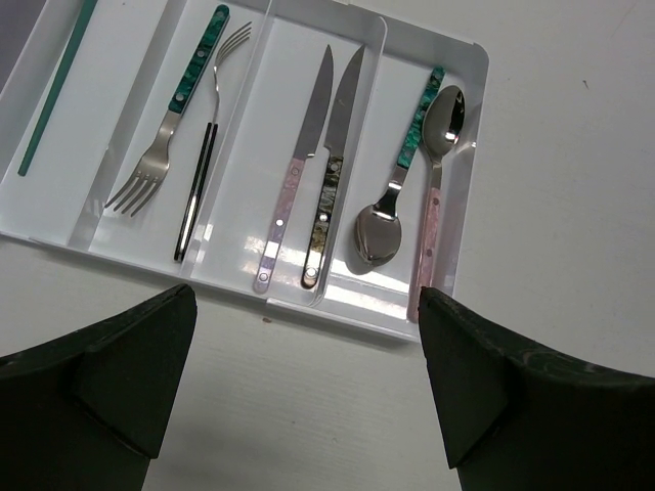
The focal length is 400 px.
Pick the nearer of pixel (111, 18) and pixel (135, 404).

Pixel (135, 404).

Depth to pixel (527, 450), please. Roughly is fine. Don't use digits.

Three inches.

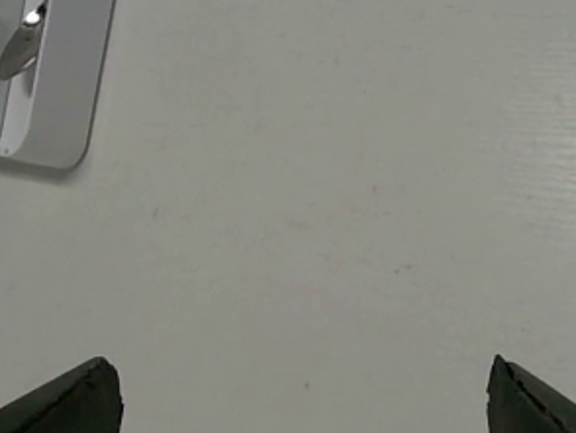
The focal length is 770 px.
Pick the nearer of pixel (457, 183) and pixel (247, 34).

Pixel (457, 183).

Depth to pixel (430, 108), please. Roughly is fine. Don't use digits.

Fourteen inches.

